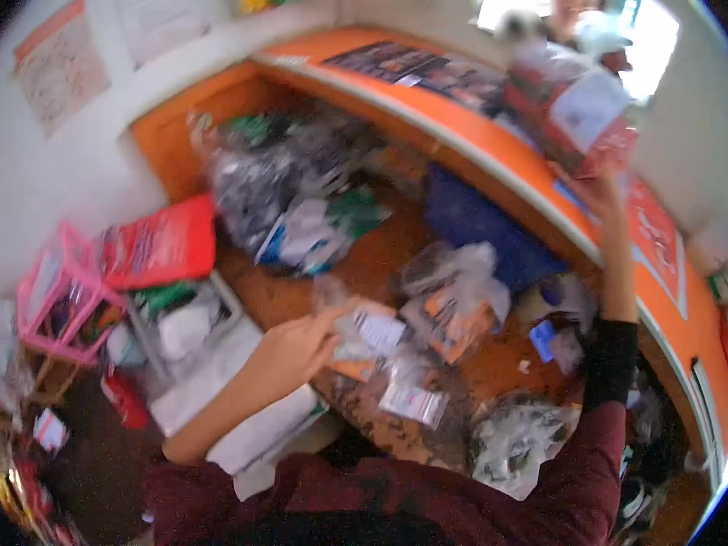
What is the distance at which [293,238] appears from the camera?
0.672 metres

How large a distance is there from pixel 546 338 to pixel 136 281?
1.132 m

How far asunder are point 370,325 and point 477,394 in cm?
35.2

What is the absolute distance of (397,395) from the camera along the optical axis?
615 millimetres

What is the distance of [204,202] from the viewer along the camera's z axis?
63.7 centimetres

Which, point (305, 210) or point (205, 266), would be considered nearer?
point (205, 266)

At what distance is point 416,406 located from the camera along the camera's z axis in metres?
0.595

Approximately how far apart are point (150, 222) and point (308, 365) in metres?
0.657

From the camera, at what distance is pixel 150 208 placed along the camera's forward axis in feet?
1.935

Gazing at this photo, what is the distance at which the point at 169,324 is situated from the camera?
57.3 cm

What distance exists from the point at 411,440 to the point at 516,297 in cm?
43.0

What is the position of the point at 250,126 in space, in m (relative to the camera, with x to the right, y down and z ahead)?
(-0.303, -0.393, 0.627)

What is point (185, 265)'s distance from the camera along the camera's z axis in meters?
0.617

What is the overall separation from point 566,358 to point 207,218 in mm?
1047

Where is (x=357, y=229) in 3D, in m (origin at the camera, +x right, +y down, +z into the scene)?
(-0.016, -0.115, 0.736)

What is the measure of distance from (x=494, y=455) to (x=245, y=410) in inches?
22.72

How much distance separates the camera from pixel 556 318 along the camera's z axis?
2.153 feet

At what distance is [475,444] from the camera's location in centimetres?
53.7

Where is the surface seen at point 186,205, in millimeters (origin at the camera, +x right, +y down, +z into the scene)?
(-479, -182, 630)
